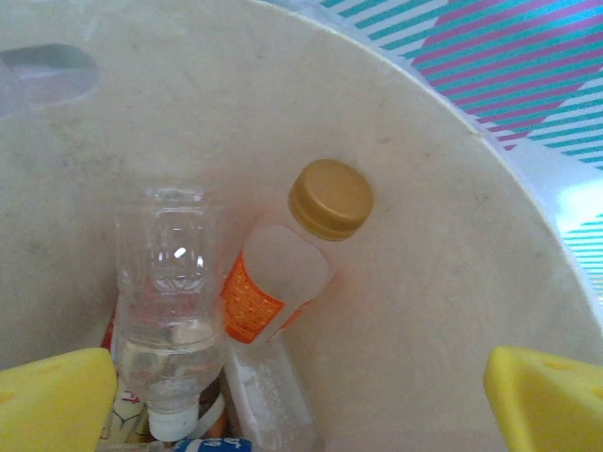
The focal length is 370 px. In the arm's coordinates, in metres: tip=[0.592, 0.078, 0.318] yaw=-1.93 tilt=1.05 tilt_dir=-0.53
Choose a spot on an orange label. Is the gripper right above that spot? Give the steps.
Orange label: at (250, 303)
Spot straight below the gripper: (220, 429)
Gap right in the image ~ 0.005 m
Gap up in the image ~ 0.065 m
Image right, in the arm's axes = (cos(yaw), sin(yaw)) = (cos(-1.93), sin(-1.93)) = (-0.352, -0.936)
Image up, in the arm's axes = (-sin(yaw), cos(yaw)) = (0.936, -0.352)
Move = gap right * image right + gap up * image up = 0.005 * (-0.352, -0.936) + 0.065 * (0.936, -0.352) = (0.059, -0.028) m
Goal = tip + move = (0.592, 0.078) + (0.059, -0.028) = (0.651, 0.050) m
Distance to move = sqrt(0.059**2 + (-0.028)**2) = 0.065 m
Lined up (within 0.02 m)? 0.065 >= 0.02, so no
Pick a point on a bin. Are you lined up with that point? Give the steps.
Bin: at (443, 282)
Spot straight below the gripper: (220, 429)
Gap right in the image ~ 0.082 m
Gap up in the image ~ 0.050 m
Image right, in the arm's axes = (cos(yaw), sin(yaw)) = (cos(-1.93), sin(-1.93)) = (-0.352, -0.936)
Image up, in the arm's axes = (-sin(yaw), cos(yaw)) = (0.936, -0.352)
Move = gap right * image right + gap up * image up = 0.082 * (-0.352, -0.936) + 0.050 * (0.936, -0.352) = (0.018, -0.094) m
Goal = tip + move = (0.592, 0.078) + (0.018, -0.094) = (0.610, -0.016) m
Distance to move = sqrt(0.018**2 + (-0.094)**2) = 0.096 m
Lined up (within 0.02 m)? 0.096 >= 0.02, so no
